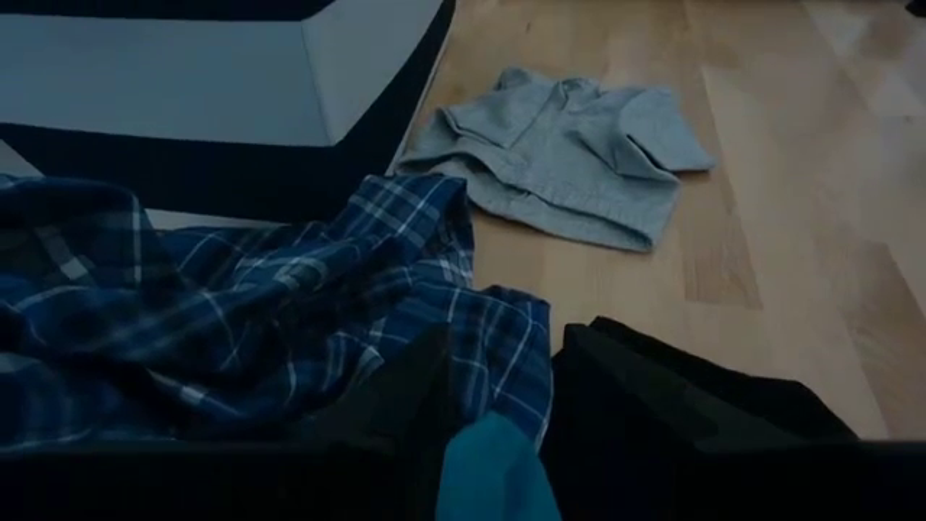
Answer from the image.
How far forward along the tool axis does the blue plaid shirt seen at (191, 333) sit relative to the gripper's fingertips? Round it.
~1 centimeter

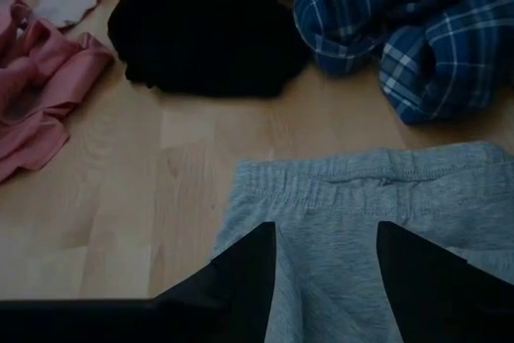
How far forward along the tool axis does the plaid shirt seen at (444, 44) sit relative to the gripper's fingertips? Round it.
~11 centimeters

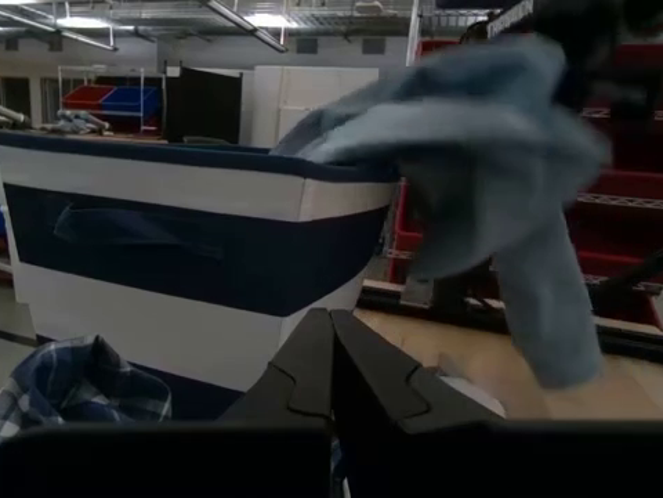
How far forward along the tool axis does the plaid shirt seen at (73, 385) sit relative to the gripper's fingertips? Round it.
~6 centimeters

